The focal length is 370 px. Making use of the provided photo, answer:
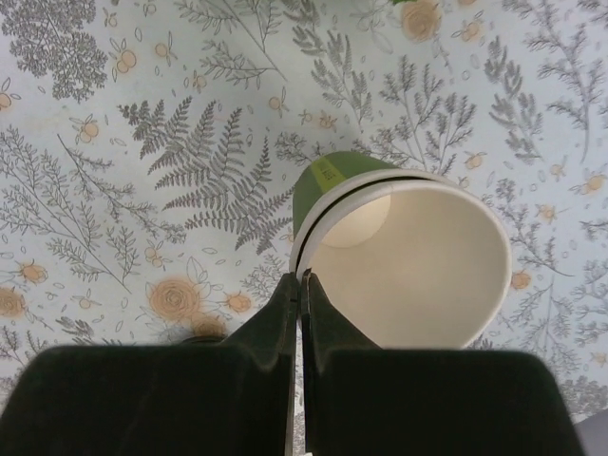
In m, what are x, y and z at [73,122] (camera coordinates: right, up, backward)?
(-0.172, 0.082, -0.276)

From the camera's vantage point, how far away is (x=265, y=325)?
91 mm

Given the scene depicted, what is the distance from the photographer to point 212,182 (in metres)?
0.30

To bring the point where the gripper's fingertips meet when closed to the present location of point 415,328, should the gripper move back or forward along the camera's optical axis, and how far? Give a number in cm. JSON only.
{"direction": "forward", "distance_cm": 3.0}

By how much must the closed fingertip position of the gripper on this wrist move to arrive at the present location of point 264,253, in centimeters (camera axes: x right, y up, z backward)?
(-3.3, 0.1, -17.3)

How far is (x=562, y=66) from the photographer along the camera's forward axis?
0.29 metres

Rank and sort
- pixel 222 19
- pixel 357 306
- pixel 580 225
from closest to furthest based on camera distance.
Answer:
1. pixel 357 306
2. pixel 222 19
3. pixel 580 225

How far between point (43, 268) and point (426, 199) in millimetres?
312

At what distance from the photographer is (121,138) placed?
0.28 metres

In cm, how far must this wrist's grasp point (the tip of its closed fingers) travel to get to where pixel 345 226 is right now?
7.5

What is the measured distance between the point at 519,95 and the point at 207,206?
0.878 feet

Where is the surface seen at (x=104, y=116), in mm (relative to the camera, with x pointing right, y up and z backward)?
(-149, 87, -277)

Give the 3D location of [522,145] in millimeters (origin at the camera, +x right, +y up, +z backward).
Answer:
(184, 73, -311)

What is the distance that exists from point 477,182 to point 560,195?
0.08 metres

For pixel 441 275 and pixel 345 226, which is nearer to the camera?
pixel 441 275

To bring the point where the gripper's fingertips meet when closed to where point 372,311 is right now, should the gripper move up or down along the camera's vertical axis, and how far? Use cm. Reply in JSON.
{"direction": "down", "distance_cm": 2.2}

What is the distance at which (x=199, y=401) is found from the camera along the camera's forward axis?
0.03 m

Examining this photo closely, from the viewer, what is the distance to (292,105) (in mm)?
286

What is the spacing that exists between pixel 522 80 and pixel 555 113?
0.04 m

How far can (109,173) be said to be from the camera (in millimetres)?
290

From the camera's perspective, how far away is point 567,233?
34.1cm

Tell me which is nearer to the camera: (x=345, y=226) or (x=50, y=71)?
(x=345, y=226)

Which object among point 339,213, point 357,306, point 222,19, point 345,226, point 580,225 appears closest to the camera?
point 339,213

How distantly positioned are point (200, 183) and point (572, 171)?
318mm

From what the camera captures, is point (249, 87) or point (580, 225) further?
point (580, 225)

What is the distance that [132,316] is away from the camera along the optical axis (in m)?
0.33

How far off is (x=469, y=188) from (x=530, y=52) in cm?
11.3
